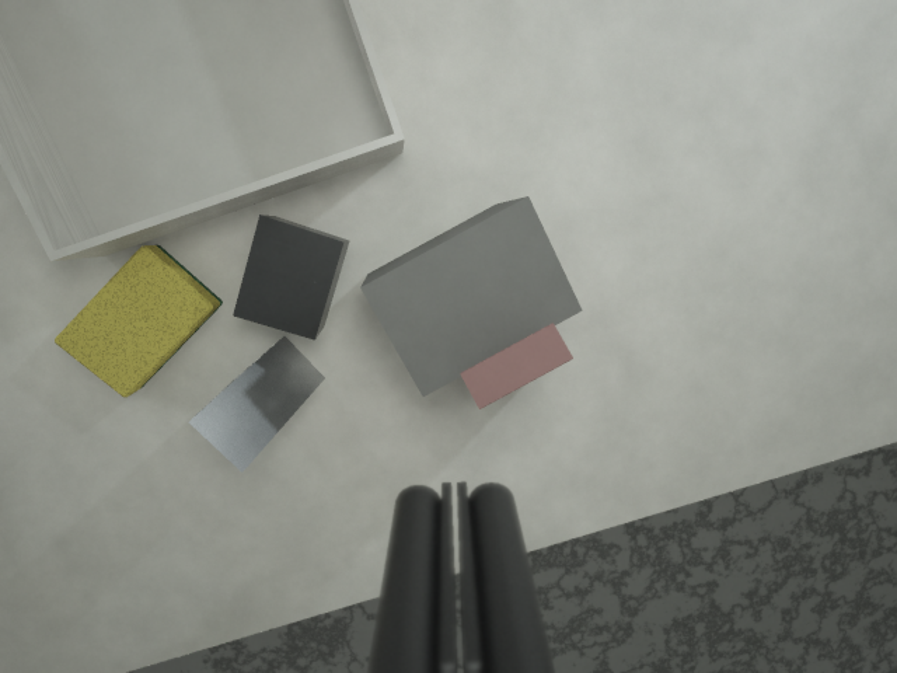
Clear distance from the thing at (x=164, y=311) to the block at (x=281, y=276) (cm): 2.3 cm
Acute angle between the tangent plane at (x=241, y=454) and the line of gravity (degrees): 32°
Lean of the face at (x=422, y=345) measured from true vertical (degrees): 90°
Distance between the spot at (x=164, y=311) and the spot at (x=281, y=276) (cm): 10.3 cm
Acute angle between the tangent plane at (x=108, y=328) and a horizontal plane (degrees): 0°
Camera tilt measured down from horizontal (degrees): 77°
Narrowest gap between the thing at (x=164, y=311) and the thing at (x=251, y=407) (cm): 4.9 cm
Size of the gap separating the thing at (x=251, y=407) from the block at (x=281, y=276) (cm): 1.7 cm
